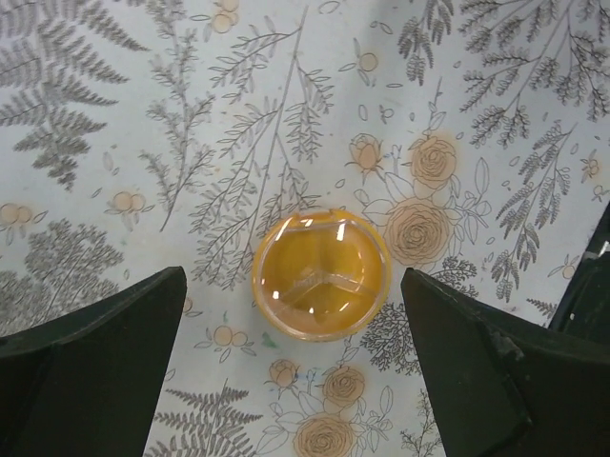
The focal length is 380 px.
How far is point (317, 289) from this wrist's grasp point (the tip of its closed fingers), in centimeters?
6.3

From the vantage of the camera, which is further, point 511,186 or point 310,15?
point 511,186

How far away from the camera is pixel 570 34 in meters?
0.200

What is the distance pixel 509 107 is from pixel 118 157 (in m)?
0.214

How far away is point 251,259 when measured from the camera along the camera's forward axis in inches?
8.32

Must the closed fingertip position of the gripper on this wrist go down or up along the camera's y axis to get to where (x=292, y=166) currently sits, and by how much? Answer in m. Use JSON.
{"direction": "up", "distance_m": 0.054}

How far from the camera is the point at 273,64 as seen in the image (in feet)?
0.625

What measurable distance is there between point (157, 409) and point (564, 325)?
26.5 centimetres

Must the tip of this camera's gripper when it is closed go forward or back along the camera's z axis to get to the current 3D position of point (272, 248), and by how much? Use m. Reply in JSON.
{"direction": "forward", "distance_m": 0.047}

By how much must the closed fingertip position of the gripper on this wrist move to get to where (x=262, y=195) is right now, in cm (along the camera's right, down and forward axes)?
(-1.8, -3.8, 5.5)

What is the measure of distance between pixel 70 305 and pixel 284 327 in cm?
12.2

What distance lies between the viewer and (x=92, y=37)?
0.181 m

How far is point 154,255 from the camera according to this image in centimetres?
20.6

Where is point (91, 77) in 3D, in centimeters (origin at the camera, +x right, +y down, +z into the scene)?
(-10.3, -7.7, 18.5)

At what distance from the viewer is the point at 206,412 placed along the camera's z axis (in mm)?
230

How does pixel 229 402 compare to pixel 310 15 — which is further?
pixel 229 402

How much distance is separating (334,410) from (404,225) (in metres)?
0.126

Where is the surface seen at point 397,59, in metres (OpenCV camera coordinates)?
(0.053, -0.091, 0.195)

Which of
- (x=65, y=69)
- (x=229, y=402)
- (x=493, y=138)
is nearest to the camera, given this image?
(x=65, y=69)

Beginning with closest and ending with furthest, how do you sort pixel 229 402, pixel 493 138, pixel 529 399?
pixel 529 399 → pixel 493 138 → pixel 229 402

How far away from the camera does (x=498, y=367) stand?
0.079m

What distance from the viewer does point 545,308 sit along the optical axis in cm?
23.5

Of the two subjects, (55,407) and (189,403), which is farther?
(189,403)

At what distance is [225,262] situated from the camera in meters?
0.210

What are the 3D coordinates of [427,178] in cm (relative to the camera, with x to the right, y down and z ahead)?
(7.3, -3.0, 21.0)

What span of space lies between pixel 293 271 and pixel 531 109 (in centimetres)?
16.1

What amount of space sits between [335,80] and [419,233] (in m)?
0.098
